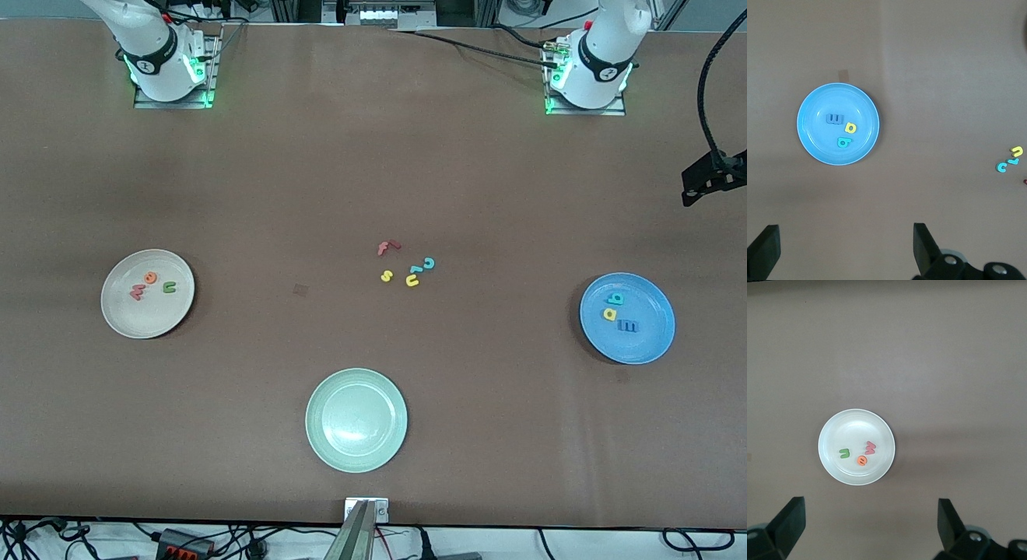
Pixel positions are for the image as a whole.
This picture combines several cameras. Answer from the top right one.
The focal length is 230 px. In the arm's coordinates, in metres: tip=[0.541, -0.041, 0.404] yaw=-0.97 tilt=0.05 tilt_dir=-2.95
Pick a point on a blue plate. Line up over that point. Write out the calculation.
Blue plate: at (813, 143)
Where the gripper would land: (861, 146)
Offset right in the image ≈ -0.117 m
Offset up in the image ≈ 0.010 m
Image right, in the arm's axes = (cos(yaw), sin(yaw)) = (cos(-0.97), sin(-0.97)) = (0.565, -0.825)
Image up, in the arm's axes = (-sin(yaw), cos(yaw)) = (0.825, 0.565)
Move = offset right × image right + offset up × image up = -0.117 × (0.565, -0.825) + 0.010 × (0.825, 0.565) = (-0.058, 0.102) m
New position = tip + move = (0.541, -0.041) + (-0.058, 0.102) = (0.483, 0.061) m
Distance to move = √((-0.058)² + 0.102²) = 0.117 m
Lined up to begin with (within 0.02 m)? 0.117 ≥ 0.02, so no
